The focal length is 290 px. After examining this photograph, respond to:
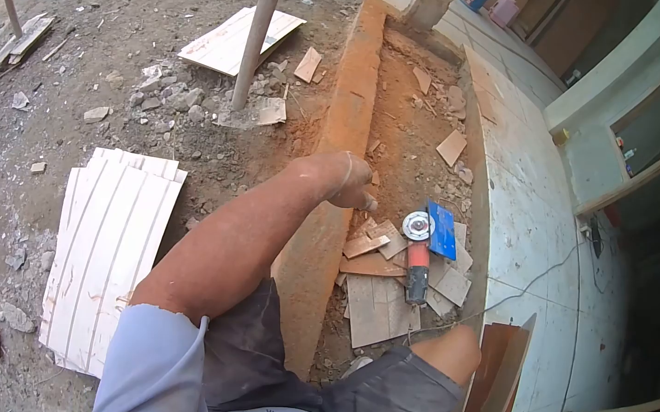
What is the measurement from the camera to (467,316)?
83.6 cm

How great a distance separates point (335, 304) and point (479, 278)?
0.51 m

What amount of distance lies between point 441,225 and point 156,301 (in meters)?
0.80

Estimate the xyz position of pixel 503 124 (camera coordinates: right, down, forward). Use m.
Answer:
(0.909, -0.401, 1.235)

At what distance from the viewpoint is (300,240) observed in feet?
2.13

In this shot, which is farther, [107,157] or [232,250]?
[107,157]

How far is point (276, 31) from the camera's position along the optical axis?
948mm

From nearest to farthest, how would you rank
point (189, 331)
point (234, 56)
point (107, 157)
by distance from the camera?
point (189, 331)
point (107, 157)
point (234, 56)

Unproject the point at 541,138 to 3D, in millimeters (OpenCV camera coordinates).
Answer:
(1442, -417, 1483)

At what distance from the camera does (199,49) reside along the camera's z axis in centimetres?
80.1

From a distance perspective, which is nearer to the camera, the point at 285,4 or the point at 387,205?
the point at 387,205

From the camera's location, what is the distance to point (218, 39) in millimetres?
838

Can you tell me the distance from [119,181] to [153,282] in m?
0.48

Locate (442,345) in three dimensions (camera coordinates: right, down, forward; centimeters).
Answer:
(21.1, 25.3, 44.6)

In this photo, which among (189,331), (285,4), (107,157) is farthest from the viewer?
(285,4)

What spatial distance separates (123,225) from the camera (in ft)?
1.66

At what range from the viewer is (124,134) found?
0.67 metres

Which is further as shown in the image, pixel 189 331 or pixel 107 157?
pixel 107 157

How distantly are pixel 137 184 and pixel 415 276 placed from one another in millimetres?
742

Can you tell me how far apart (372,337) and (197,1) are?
5.191 feet

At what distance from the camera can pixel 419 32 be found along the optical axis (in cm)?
133.4

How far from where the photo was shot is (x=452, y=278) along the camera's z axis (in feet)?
2.87

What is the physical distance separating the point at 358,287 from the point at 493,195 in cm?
65.1
